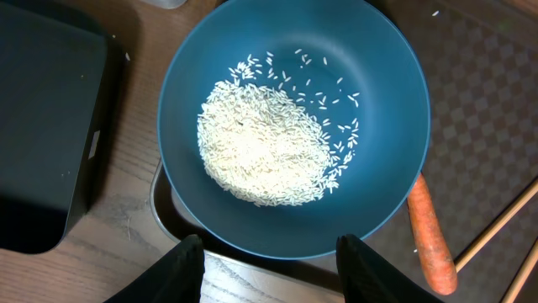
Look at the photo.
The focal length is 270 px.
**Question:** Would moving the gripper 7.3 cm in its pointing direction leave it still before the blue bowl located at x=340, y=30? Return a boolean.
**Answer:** True

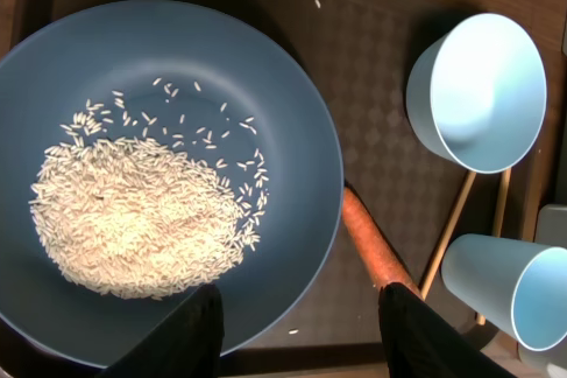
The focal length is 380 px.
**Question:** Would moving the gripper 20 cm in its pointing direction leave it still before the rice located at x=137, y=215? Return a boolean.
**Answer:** False

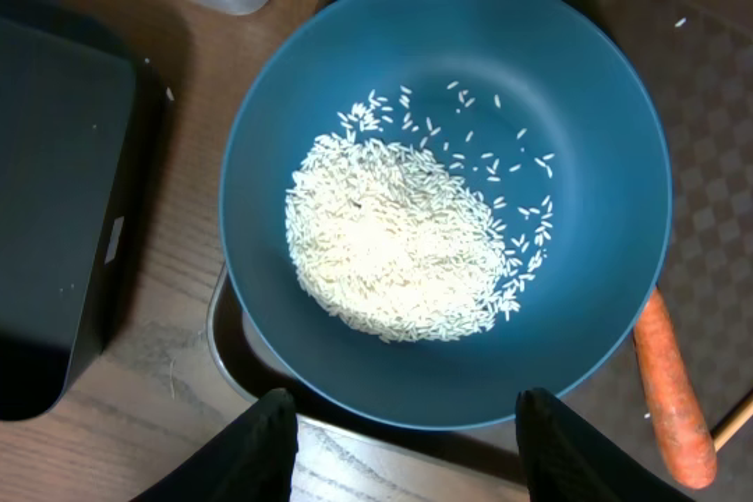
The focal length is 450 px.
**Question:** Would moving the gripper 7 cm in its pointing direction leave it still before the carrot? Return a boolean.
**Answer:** True

